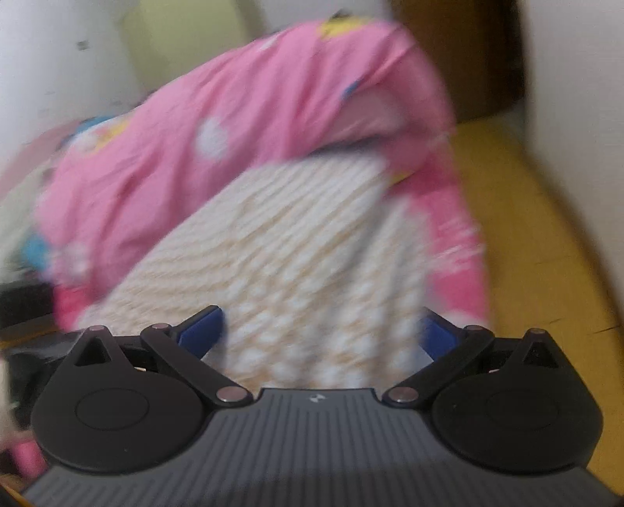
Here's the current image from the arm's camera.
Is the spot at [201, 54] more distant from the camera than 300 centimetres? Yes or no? no
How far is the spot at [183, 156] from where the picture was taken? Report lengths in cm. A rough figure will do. The image puts the spot at [183, 156] at a depth of 43 centimetres.
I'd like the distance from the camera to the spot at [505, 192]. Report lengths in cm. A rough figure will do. The z-distance from the camera to the spot at [505, 192] is 125 centimetres.
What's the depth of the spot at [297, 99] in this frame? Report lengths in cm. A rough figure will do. The estimated depth of the spot at [297, 99] from the camera is 40 centimetres.
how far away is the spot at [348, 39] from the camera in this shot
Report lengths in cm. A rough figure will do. From the look of it, the spot at [348, 39] is 37 centimetres from the camera.
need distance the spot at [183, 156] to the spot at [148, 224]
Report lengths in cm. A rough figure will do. The spot at [183, 156] and the spot at [148, 224] are 13 centimetres apart.
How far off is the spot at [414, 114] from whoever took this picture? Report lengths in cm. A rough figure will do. The z-distance from the camera to the spot at [414, 114] is 43 centimetres.
